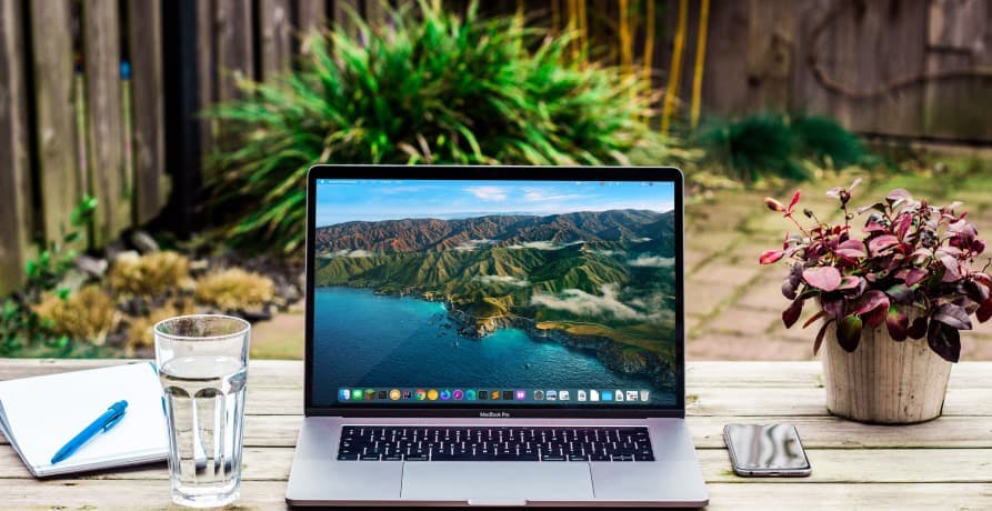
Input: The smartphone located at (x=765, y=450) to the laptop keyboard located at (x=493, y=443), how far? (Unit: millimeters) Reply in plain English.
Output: In the real scene, the smartphone located at (x=765, y=450) and the laptop keyboard located at (x=493, y=443) are separated by 245 mm, point to point.
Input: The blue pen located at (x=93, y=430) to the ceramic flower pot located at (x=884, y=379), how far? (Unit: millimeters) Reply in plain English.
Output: In the real scene, the blue pen located at (x=93, y=430) and the ceramic flower pot located at (x=884, y=379) are separated by 725 mm, point to point.
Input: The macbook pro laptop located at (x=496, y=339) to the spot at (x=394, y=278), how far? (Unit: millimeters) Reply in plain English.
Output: In the real scene, the macbook pro laptop located at (x=496, y=339) and the spot at (x=394, y=278) are separated by 110 mm, point to point.
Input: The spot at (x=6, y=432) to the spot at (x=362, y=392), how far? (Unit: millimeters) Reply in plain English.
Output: In the real scene, the spot at (x=6, y=432) and the spot at (x=362, y=392) are separated by 327 mm, point to point.
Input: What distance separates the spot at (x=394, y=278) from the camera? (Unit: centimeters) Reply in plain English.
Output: Seen from the camera, the spot at (x=394, y=278) lies at a depth of 160.7 cm.
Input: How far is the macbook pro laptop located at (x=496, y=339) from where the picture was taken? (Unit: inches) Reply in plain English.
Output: The camera is separated from the macbook pro laptop located at (x=496, y=339) by 62.6 in.
